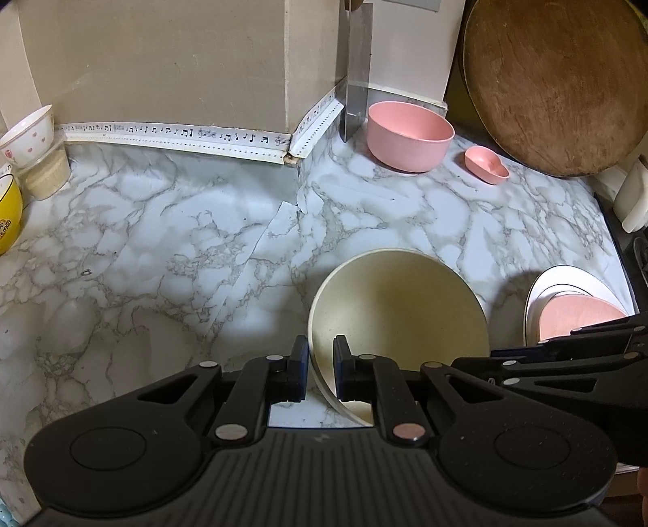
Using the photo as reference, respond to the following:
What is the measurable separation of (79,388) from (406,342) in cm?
26.9

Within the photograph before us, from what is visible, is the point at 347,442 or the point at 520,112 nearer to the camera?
the point at 347,442

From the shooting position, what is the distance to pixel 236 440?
0.056 metres

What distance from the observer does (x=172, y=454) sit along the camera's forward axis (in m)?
0.048

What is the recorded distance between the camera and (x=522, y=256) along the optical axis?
0.947 ft

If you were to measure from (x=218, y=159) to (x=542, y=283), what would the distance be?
1.107 feet

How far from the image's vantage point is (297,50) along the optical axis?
0.207m

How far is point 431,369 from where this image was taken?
9.2cm

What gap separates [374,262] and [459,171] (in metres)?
0.271

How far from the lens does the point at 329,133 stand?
0.338m

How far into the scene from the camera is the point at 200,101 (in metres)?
0.250

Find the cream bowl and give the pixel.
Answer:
(399, 308)

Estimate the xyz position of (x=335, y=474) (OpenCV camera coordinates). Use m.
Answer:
(0.003, 0.038, 0.048)

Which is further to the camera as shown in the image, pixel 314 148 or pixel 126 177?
pixel 126 177

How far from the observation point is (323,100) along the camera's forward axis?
12.45 inches

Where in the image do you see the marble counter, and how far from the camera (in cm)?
[162, 243], 27.3 cm

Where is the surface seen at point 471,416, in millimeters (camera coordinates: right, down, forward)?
(36, 35, 60)

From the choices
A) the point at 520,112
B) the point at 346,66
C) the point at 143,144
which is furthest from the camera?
the point at 520,112

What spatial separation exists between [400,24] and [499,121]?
209mm
